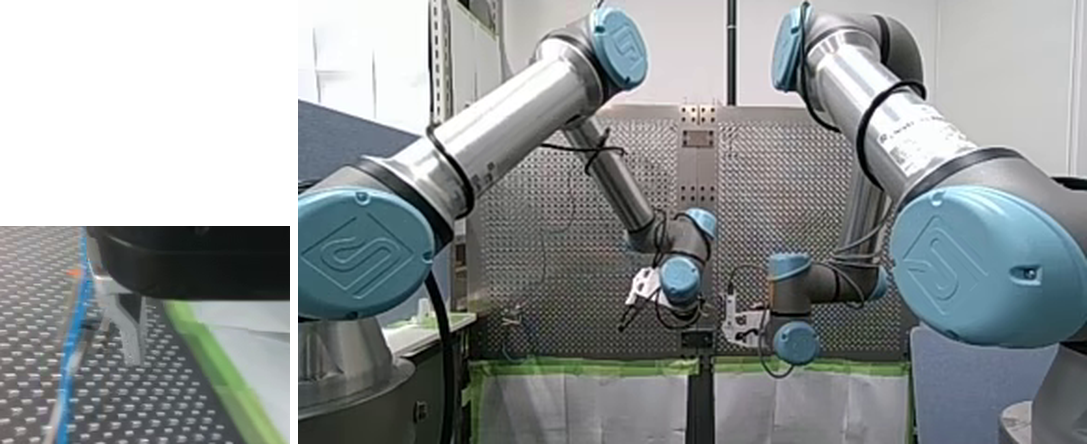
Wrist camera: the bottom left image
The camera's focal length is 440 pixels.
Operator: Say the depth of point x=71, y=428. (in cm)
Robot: approximately 37.2cm
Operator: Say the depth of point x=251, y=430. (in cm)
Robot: approximately 44.7cm
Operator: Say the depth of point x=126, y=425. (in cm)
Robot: approximately 39.4cm
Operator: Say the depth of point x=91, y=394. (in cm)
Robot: approximately 41.1cm
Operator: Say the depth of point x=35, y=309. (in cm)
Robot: approximately 48.5cm
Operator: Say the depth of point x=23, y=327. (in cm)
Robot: approximately 45.4cm
